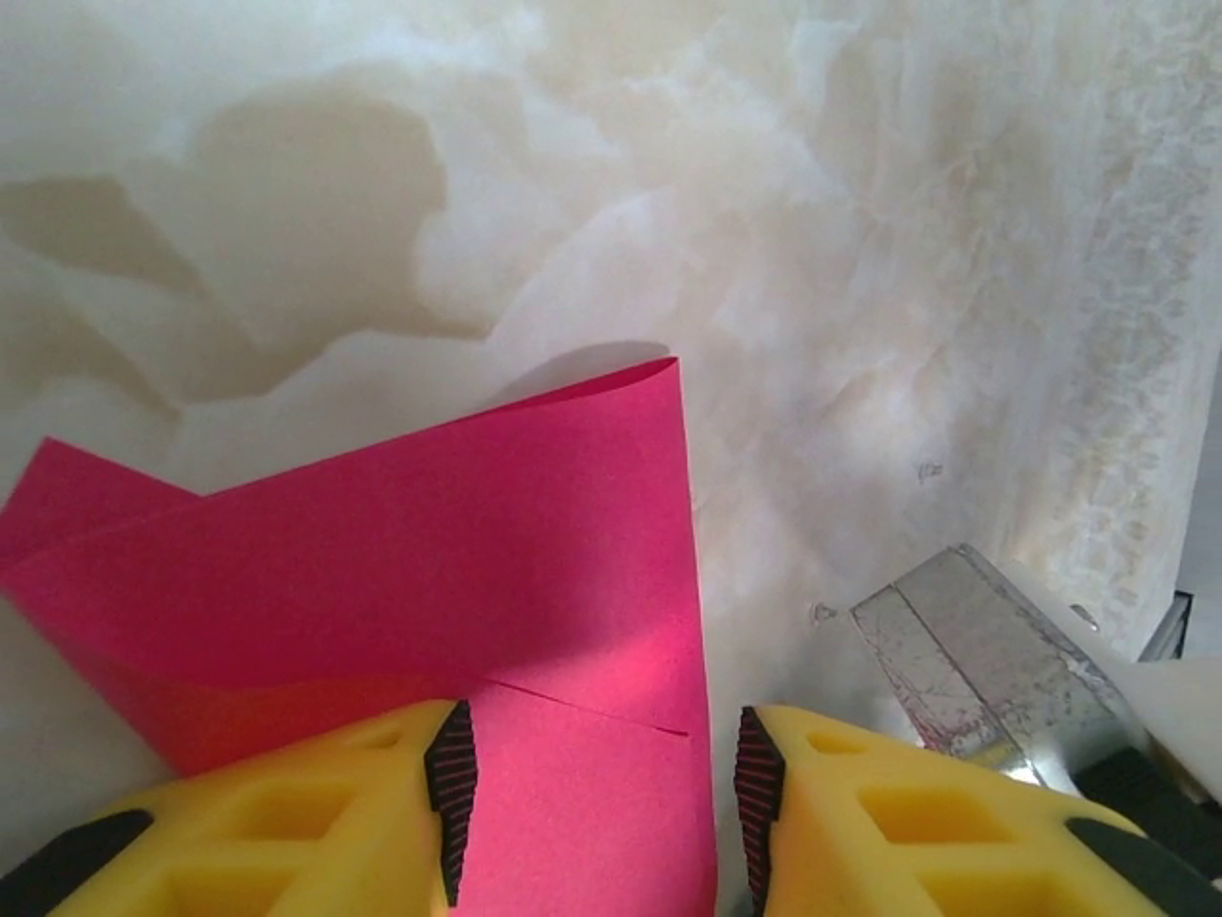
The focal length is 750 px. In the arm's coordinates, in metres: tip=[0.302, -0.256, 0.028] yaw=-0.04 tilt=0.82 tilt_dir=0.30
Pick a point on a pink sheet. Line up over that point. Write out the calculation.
Pink sheet: at (499, 558)
Where the gripper would land: (533, 699)
Error right in the image ≈ -0.006 m
Error up in the image ≈ 0.022 m
Image right, in the arm's axes = (cos(yaw), sin(yaw)) = (cos(-0.04), sin(-0.04)) = (0.999, -0.040)
Image up, in the arm's axes = (-sin(yaw), cos(yaw)) = (0.040, 0.999)
Move = error right · image right + error up · image up = -0.006 · (0.999, -0.040) + 0.022 · (0.040, 0.999) = (-0.005, 0.022) m
New position = tip + move = (0.302, -0.256) + (-0.005, 0.022) = (0.297, -0.234) m
Length of the move = √((-0.005)² + 0.022²) = 0.023 m
Already lined up (within 0.02 m)? 0.023 ≥ 0.02, so no
